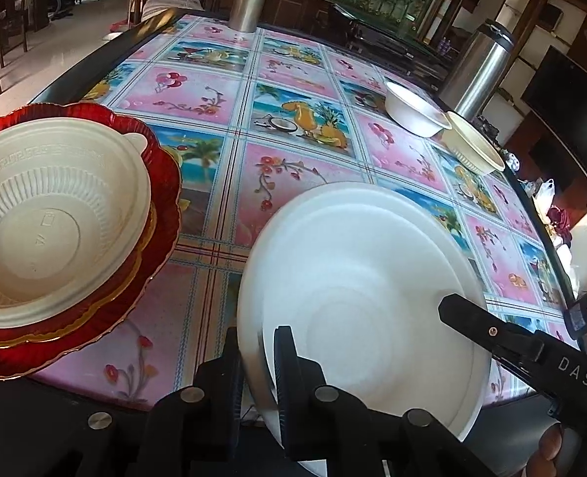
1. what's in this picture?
a black gripper is at a large white bowl on a table covered in a colorful tile-like pattern, with a cream bowl in a red dish on the left and more pale containers in the back.
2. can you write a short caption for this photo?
a robot gripper reaches toward a big white bowl on a colorful patterned tabletop.
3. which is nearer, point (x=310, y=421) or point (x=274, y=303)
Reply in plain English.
Weighing point (x=310, y=421) against point (x=274, y=303) for camera distance, the nearer is point (x=310, y=421).
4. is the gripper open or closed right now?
it looks open
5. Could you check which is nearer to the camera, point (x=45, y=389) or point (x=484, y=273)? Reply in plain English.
Weighing point (x=45, y=389) against point (x=484, y=273) for camera distance, the nearer is point (x=45, y=389).
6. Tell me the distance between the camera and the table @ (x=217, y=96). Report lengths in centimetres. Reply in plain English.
As far as I can tell, the table @ (x=217, y=96) is 32.1 centimeters from the camera.
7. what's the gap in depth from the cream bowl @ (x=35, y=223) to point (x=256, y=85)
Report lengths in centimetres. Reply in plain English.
How much farther point (x=256, y=85) is than the cream bowl @ (x=35, y=223) from the camera: 22.5 centimeters.
